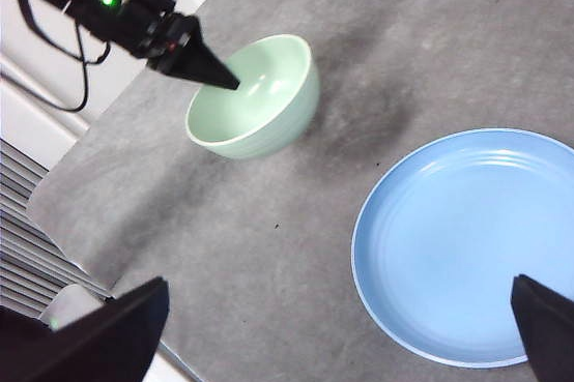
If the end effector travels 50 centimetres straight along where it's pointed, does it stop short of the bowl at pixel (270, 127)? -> No.
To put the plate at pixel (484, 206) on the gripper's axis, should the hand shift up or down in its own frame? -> down
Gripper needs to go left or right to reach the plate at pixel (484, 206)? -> right
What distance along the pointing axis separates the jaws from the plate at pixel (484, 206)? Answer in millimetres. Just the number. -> 248
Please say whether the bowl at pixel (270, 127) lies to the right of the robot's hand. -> No.
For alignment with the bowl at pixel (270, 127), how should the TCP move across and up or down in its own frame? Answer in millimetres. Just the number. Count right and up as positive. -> [-60, -33]
